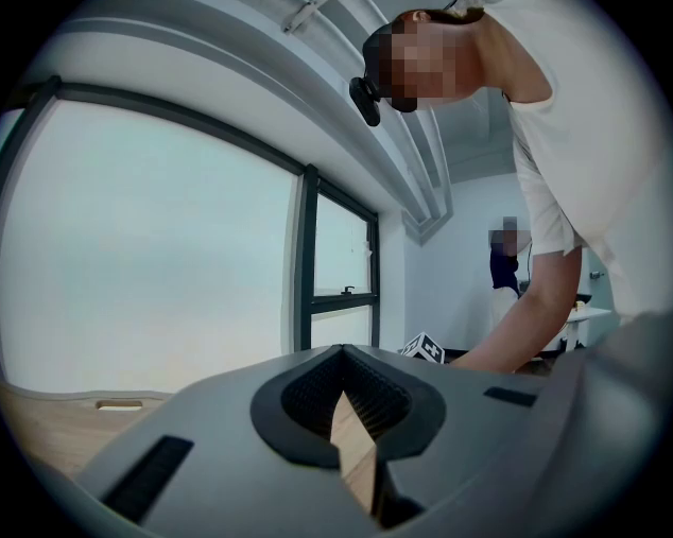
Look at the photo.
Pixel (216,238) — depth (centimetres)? 61.3 cm
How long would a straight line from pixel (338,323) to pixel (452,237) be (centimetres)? 195.7 cm
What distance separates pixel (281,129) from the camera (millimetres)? 645 mm
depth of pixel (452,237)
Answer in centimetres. 191.5 cm
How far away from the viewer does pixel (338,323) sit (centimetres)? 118.1 cm
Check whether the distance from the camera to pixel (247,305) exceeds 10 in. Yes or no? Yes
